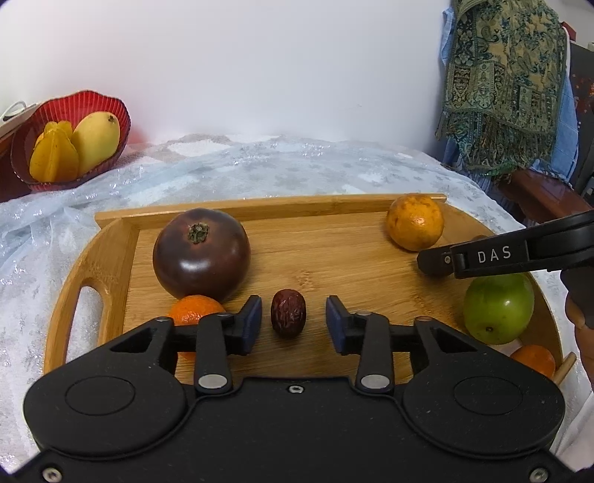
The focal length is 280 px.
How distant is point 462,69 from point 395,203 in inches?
22.11

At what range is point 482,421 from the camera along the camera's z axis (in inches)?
1.50

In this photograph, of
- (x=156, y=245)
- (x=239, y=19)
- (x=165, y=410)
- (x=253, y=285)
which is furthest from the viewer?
(x=239, y=19)

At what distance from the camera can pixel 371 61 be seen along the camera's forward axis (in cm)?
50.3

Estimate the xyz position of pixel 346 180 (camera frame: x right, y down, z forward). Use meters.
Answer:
(0.068, -0.072, 0.363)

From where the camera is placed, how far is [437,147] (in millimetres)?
684

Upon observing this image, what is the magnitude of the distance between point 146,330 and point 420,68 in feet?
2.351

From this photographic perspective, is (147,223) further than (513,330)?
Yes

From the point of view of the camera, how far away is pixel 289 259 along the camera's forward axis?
21.5cm

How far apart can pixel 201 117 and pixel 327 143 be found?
25.5 cm

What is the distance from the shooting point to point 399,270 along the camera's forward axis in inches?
8.63

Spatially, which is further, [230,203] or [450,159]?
[450,159]

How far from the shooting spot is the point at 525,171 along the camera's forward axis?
21.46 inches

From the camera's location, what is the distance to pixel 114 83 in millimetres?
387

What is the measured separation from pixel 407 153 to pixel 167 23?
56.0 centimetres

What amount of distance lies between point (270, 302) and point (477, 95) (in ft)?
2.062

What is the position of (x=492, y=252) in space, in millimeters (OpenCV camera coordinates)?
(113, 11, 129)

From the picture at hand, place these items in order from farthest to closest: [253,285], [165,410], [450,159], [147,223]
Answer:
[450,159]
[147,223]
[253,285]
[165,410]

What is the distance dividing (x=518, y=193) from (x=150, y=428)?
0.770 m

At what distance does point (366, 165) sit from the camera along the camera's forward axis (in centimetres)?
42.2

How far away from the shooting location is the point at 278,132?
1.836 feet

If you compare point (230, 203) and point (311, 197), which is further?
point (311, 197)

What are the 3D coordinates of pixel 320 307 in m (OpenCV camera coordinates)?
(0.017, 0.050, 0.183)
